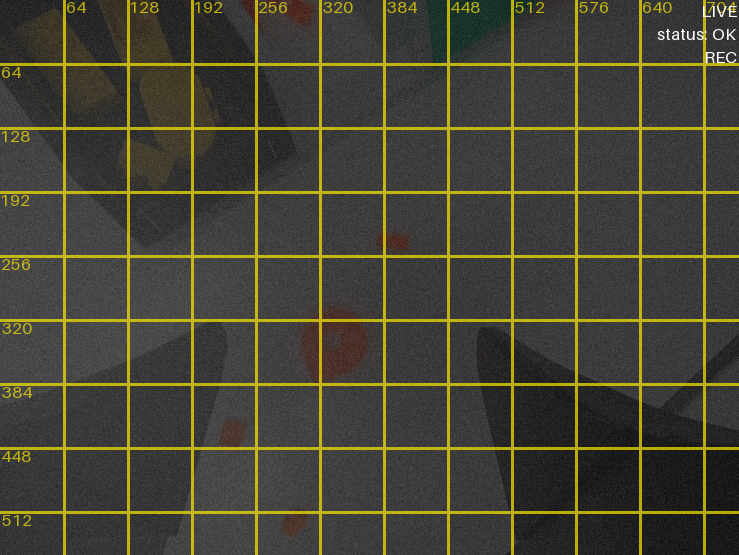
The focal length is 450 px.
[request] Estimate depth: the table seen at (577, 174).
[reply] The table seen at (577, 174) sits 0.389 meters from the camera.
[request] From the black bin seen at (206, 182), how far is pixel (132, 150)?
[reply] The real-world distance between the black bin seen at (206, 182) and pixel (132, 150) is approximately 0.051 meters.
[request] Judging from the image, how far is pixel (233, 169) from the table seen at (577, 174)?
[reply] From pixel (233, 169) to the table seen at (577, 174) it is 0.286 meters.
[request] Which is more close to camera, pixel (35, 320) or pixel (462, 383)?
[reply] Pixel (35, 320) and pixel (462, 383) differ in depth, and the closer of them is pixel (35, 320).
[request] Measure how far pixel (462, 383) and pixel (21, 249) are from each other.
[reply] A string stretched from pixel (462, 383) to pixel (21, 249) would measure 0.331 meters.
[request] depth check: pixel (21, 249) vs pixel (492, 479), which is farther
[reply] Of pixel (21, 249) and pixel (492, 479), the one sitting further away is pixel (492, 479).
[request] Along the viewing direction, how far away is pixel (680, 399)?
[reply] Pixel (680, 399) lies at roughly 0.400 meters from the camera.
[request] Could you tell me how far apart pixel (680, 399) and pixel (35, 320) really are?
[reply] A string stretched from pixel (680, 399) to pixel (35, 320) would measure 0.520 meters.
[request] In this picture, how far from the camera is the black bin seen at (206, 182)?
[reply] Along the camera's viewing axis, the black bin seen at (206, 182) is 0.289 meters out.
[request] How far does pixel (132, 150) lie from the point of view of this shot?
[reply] From the lens, pixel (132, 150) is about 0.286 meters away.
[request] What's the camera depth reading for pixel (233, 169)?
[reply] The range from the camera to pixel (233, 169) is 0.294 meters.
